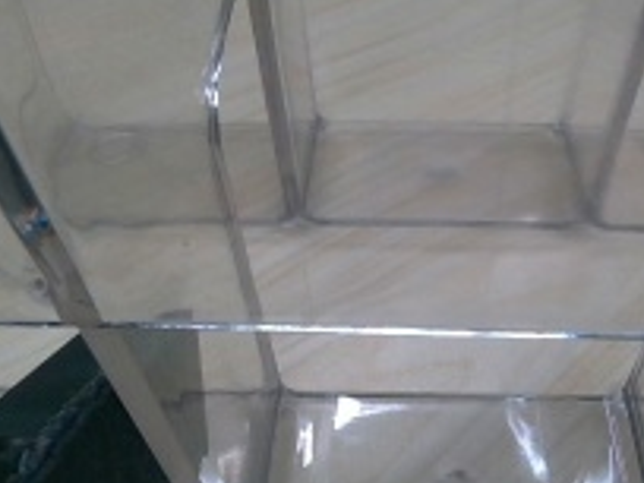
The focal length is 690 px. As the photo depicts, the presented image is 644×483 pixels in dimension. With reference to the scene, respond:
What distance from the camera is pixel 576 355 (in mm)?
157

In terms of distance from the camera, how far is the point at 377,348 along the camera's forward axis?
164 millimetres

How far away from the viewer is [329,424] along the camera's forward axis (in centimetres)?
15.0

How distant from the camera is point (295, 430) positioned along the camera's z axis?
0.488 feet

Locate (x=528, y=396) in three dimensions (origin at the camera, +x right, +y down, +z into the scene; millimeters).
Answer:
(47, 35, 150)

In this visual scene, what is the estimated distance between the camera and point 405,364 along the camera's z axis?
0.16 metres

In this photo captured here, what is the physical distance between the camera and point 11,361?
6.70 inches

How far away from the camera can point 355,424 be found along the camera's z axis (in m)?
0.15

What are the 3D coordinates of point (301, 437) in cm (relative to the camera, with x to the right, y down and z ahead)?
(-0.4, 4.3, 14.8)

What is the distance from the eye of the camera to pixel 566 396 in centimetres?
14.9

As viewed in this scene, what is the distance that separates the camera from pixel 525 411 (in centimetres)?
14.7
